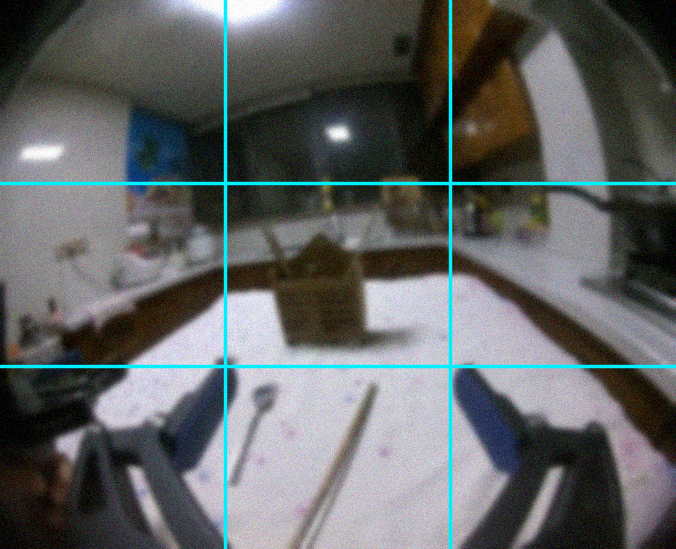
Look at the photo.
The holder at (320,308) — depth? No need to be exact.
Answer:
0.44 meters
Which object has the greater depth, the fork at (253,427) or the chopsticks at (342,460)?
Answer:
The fork
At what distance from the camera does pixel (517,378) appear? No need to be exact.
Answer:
0.27 meters
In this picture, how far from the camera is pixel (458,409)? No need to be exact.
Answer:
0.25 meters
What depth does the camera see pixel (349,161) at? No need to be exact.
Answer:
2.12 meters
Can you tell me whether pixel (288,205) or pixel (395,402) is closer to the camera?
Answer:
Pixel (395,402)
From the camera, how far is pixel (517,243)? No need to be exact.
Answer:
1.12 meters
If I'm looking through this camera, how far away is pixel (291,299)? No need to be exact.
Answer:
0.44 meters
